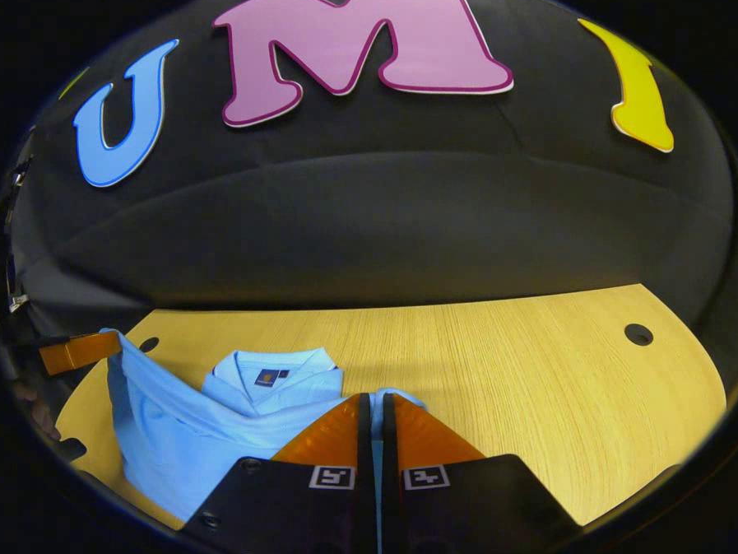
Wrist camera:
Q: What depth would a depth sensor at the camera report for the spot at pixel <147, 278>? I need it in centimeters.
A: ~39.7 cm
Q: I want the one farther from the camera, the spot at pixel <355, 186> or the spot at pixel <486, 304>.
A: The spot at pixel <486, 304>
Q: How far off is the spot at pixel <313, 204> from whoever took this picture? I need it in centimeters.
A: ~30.0 cm
Q: the depth at the spot at pixel <484, 121>? I need it in centimeters.
A: ~21.4 cm
Q: Find the depth of the spot at pixel <512, 351>. I need it in centimeters.
A: ~28.3 cm
